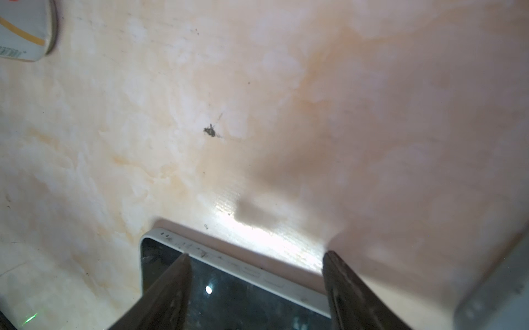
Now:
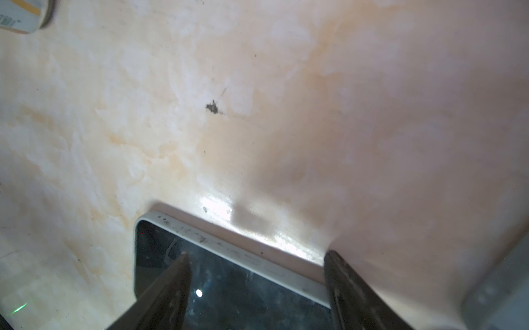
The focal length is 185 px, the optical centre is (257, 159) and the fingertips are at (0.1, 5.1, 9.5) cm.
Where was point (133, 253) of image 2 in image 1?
[139, 268]
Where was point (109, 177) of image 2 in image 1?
[113, 195]
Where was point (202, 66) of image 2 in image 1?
[199, 92]
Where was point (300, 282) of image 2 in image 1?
[299, 292]
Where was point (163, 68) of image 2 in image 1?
[162, 94]
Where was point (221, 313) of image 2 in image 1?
[225, 324]
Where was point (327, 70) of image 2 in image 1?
[317, 97]
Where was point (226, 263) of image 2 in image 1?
[227, 276]
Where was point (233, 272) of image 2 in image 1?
[234, 285]
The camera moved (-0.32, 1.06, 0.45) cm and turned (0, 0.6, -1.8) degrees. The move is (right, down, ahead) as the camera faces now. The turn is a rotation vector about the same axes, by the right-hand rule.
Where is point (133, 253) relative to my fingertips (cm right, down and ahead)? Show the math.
In image 1: (139, 268)
Lens distortion: small, but non-square pixels can throw off triangulation
Estimated depth ~ 13.3 cm
Right of the camera ~ -8.9 cm
Down from the camera ~ 6.4 cm
Offset = (right, down, depth) - fingertips = (-8.9, 6.4, 13.3) - (0.1, 5.1, 9.5) = (-9.0, 1.3, 3.8) cm
Between the fingers? no
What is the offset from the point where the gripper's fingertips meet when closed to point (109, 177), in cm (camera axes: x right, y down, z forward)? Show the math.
In image 1: (113, 195)
Lens distortion: small, but non-square pixels can throw off triangulation
Estimated depth ~ 14.3 cm
Right of the camera = (x - centre x) * depth / focal length = (109 - 257) * 14.3 / 185 = -11.4 cm
Down from the camera = (y - centre y) * depth / focal length = (177 - 159) * 14.3 / 185 = 1.4 cm
Offset = (right, down, depth) - fingertips = (-11.4, 1.4, 14.3) - (0.1, 5.1, 9.5) = (-11.5, -3.7, 4.8) cm
Between the fingers? no
